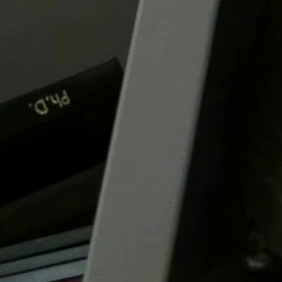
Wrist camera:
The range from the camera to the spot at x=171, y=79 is 18 cm.
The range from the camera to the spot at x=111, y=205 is 17 cm.
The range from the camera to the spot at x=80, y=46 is 48 cm.
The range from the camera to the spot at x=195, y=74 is 18 cm.
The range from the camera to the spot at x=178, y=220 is 18 cm.
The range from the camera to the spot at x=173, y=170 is 17 cm.
